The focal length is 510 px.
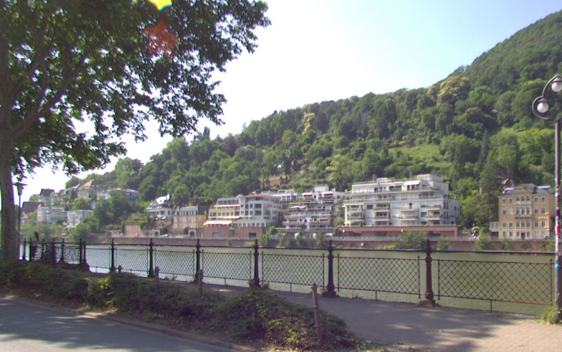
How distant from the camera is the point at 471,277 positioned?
31.0 feet

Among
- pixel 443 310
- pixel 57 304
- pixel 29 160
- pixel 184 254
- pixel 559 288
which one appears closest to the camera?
pixel 559 288

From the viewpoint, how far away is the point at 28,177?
137ft

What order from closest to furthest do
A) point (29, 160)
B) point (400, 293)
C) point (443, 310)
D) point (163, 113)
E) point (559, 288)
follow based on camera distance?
point (559, 288) → point (443, 310) → point (400, 293) → point (163, 113) → point (29, 160)

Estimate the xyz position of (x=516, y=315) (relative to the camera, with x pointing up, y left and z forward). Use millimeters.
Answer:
(-2370, -4150, 8661)

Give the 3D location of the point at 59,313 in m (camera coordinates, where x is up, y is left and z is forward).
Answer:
(-2.72, 4.48, 10.23)

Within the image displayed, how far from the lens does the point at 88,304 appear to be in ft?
35.4

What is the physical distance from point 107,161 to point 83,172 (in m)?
4.30

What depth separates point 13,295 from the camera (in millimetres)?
13289

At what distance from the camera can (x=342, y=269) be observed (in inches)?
449

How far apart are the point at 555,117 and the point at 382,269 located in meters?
4.40

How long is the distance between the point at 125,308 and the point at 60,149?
22.8 m

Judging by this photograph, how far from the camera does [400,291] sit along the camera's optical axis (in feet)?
34.0

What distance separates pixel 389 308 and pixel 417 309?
559 mm

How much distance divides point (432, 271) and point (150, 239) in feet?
32.6

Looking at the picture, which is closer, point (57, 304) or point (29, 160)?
point (57, 304)

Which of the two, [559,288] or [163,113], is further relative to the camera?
[163,113]

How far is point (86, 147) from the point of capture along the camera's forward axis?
30551mm

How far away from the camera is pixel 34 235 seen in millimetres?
29172

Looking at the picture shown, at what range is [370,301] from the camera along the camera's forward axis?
35.8 ft

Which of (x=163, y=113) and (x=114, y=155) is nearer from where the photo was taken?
(x=163, y=113)

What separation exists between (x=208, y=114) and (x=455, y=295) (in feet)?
50.3

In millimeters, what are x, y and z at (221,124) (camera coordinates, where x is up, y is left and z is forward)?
(2173, 2603, 22765)
